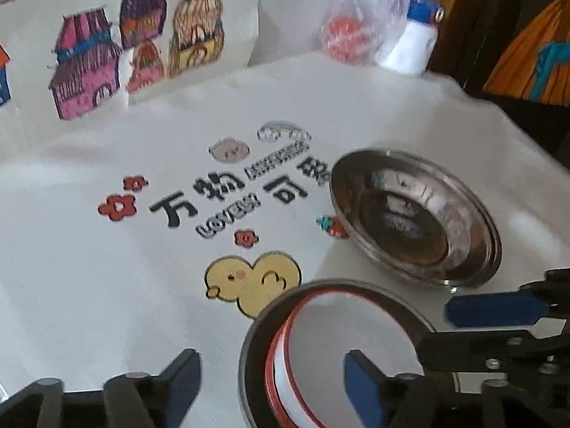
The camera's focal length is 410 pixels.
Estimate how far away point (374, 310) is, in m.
0.224
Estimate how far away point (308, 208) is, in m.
0.355
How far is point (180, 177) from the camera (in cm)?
34.9
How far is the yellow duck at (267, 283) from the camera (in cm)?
30.5
